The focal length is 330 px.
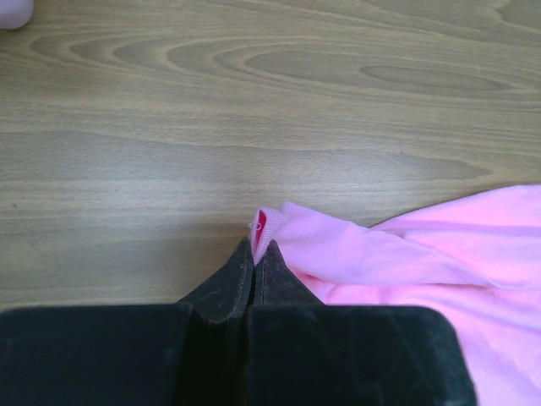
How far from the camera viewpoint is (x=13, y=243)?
0.687ft

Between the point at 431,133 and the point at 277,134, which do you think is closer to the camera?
the point at 277,134

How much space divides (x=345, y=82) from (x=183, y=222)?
0.17 metres

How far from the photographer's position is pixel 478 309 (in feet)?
0.88

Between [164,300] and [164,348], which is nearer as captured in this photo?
[164,348]

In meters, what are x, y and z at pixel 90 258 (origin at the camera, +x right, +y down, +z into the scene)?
(-0.122, 0.034, 0.219)

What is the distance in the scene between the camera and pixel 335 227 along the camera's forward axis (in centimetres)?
24.1

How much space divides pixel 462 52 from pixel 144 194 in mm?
297

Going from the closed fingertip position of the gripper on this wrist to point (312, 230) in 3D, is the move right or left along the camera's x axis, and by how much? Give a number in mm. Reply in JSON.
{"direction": "right", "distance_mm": 34}

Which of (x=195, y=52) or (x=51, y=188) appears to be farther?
(x=195, y=52)

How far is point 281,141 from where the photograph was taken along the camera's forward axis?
25.2cm

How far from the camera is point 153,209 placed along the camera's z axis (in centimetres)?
23.0

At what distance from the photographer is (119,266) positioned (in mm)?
223

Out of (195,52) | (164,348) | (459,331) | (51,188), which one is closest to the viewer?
(164,348)

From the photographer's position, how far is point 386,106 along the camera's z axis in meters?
0.27

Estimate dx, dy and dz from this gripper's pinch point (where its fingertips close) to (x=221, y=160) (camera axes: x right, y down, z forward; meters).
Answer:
(-0.032, -0.051, 0.092)

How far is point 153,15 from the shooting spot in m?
0.23

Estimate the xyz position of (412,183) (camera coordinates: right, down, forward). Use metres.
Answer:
(0.118, -0.021, 0.277)

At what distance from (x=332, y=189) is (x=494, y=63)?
0.658ft

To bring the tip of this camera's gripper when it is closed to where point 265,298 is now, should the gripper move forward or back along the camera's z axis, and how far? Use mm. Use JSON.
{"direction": "back", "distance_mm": 69}

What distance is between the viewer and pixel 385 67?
0.28 meters

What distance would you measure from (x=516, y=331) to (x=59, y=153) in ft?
1.25

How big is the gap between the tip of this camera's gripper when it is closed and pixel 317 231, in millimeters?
95

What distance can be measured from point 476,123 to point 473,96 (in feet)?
0.08

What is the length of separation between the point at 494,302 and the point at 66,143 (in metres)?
0.35

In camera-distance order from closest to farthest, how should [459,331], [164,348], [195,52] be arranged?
[164,348], [195,52], [459,331]

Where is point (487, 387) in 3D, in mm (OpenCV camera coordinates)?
(172, 144, 262)
